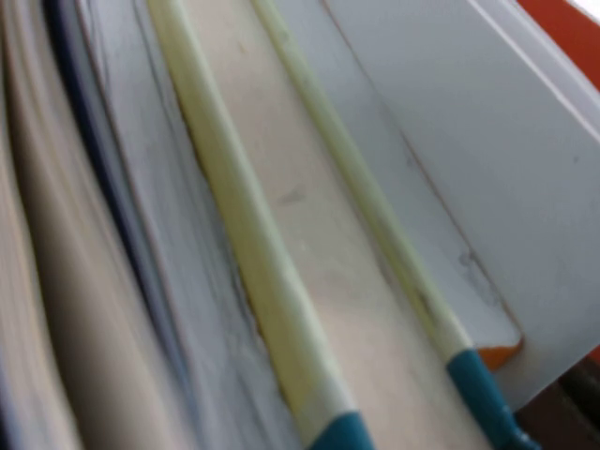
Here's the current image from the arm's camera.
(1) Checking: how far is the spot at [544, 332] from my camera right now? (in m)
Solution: ~0.101 m
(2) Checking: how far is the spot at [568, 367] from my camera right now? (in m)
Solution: ~0.098 m
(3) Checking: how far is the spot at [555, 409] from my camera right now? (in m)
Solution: ~0.084 m
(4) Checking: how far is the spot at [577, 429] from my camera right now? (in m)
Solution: ~0.080 m
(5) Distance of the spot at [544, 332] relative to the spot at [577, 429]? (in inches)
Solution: ~0.9 in
